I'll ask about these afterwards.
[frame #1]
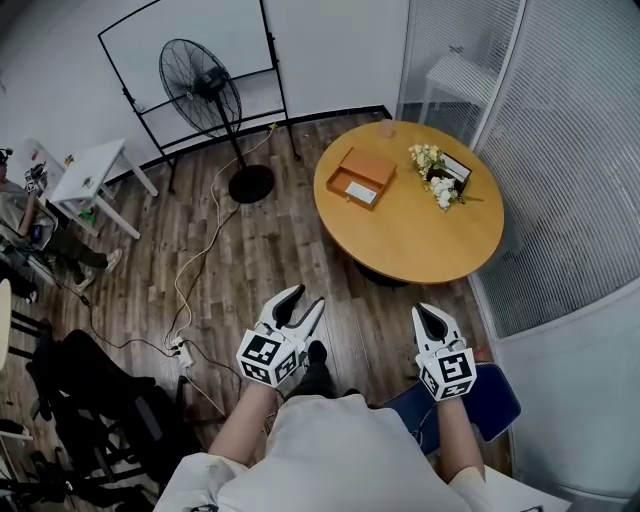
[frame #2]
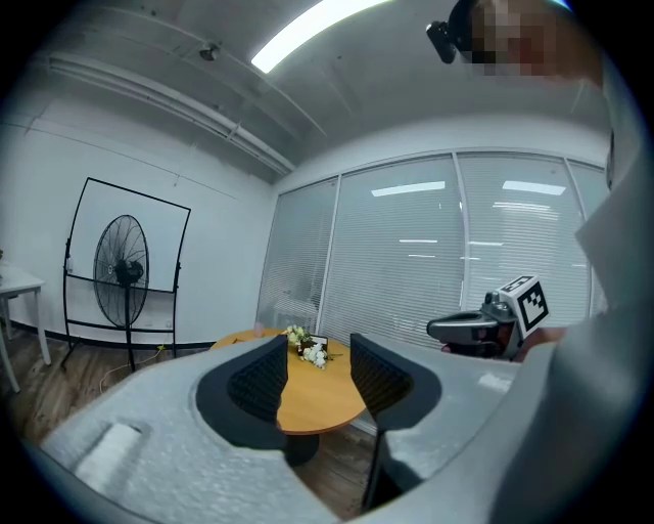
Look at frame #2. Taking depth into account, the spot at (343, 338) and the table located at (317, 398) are 74.3 centimetres apart.
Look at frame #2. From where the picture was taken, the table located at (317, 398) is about 55.0 centimetres away.
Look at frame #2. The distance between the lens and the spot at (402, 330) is 100.6 centimetres.
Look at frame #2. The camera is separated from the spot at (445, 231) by 94.9 centimetres.
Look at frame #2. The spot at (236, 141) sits 155.1 centimetres from the camera.
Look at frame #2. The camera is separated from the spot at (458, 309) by 81.5 centimetres.
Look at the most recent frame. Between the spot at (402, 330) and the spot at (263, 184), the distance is 278.1 centimetres.
